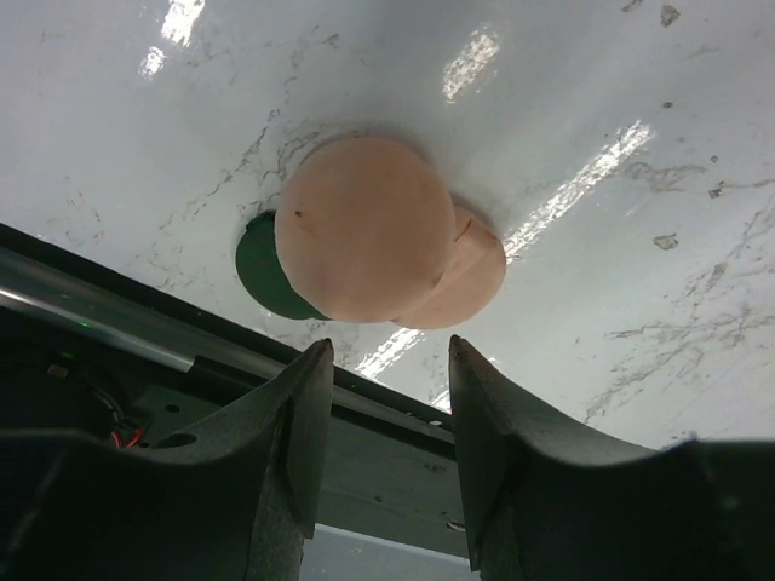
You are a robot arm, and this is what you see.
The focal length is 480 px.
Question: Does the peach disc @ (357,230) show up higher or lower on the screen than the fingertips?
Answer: Higher.

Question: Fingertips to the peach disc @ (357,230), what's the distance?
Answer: About 1.5 in.

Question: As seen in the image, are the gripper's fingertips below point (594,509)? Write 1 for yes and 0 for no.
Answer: 0.

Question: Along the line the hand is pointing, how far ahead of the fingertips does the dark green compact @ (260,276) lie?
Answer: About 1.6 in.

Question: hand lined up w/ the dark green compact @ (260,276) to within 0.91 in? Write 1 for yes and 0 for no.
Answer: 0

